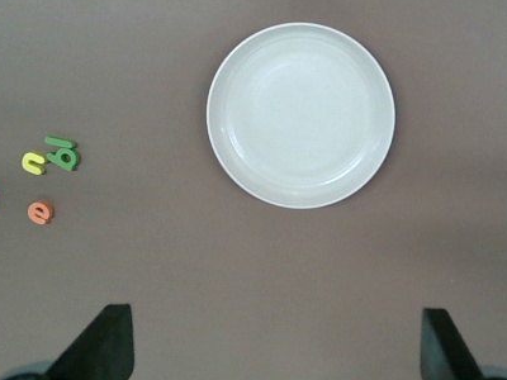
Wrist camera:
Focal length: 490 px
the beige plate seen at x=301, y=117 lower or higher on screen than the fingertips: higher
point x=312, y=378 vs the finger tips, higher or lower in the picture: lower
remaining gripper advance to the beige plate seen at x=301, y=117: 38.1 cm
